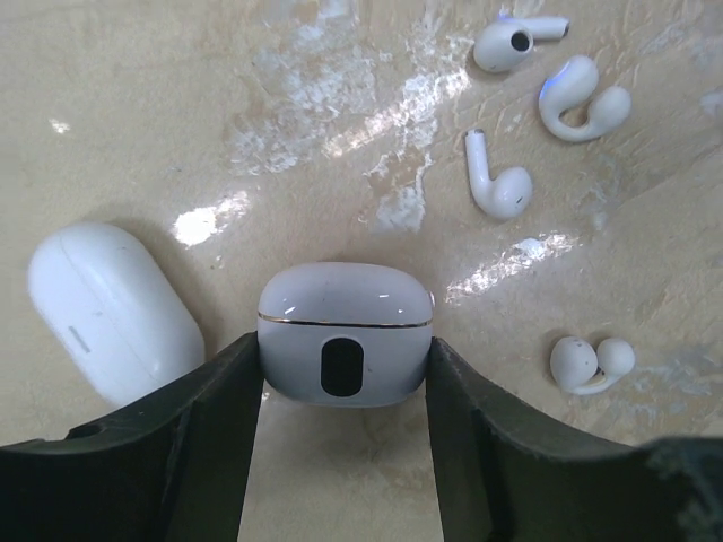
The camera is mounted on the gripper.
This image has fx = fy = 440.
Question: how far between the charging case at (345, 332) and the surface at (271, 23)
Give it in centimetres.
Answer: Estimated: 10.5 cm.

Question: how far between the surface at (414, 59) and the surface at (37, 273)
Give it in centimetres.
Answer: Estimated: 13.8 cm.

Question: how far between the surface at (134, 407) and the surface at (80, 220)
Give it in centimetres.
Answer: Estimated: 10.1 cm.

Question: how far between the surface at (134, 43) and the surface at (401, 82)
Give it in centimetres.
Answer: Estimated: 9.0 cm.

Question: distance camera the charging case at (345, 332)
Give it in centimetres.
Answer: That's 12.5 cm.

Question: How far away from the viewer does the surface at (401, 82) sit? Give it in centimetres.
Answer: It's about 14.7 cm away.

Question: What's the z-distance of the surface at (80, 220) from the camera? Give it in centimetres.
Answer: The camera is 15.6 cm from the surface at (80, 220).

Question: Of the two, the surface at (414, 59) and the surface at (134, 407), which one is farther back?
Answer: The surface at (414, 59), by depth.

